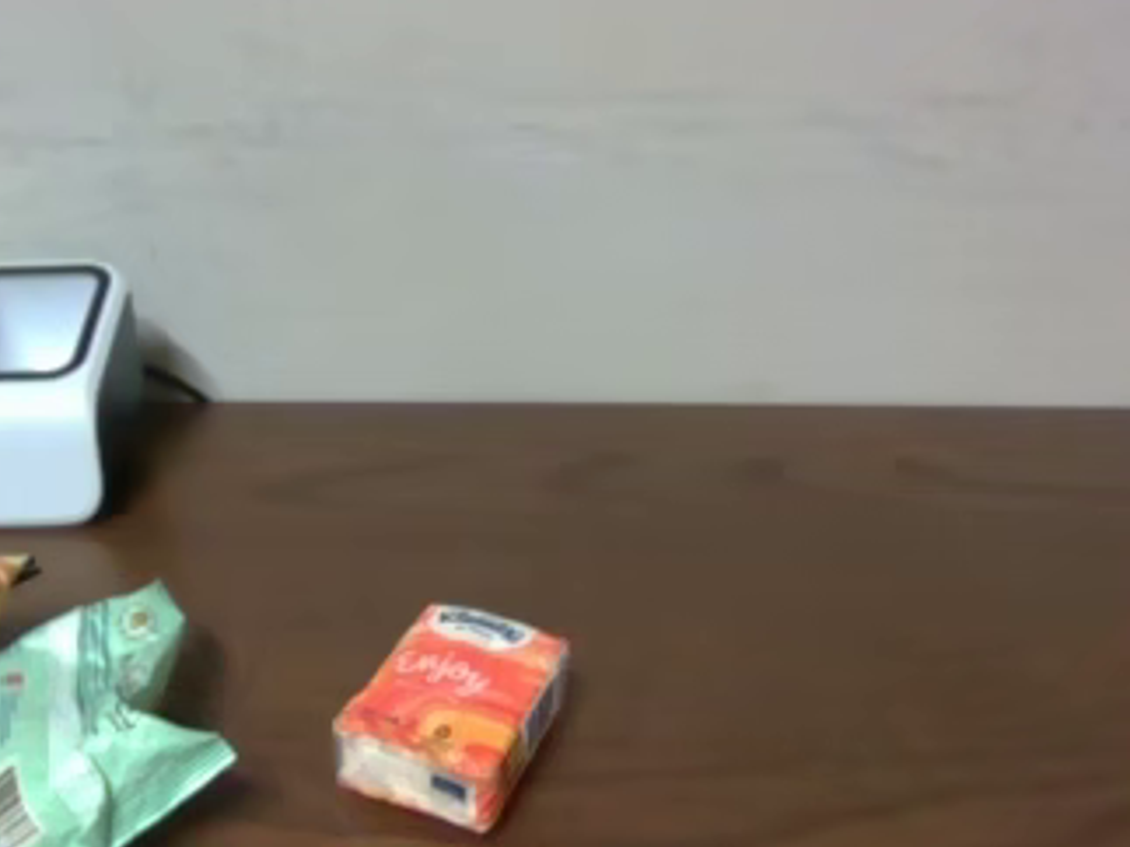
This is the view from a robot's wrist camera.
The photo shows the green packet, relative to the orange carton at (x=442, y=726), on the left.
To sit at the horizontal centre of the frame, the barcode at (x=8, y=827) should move right.
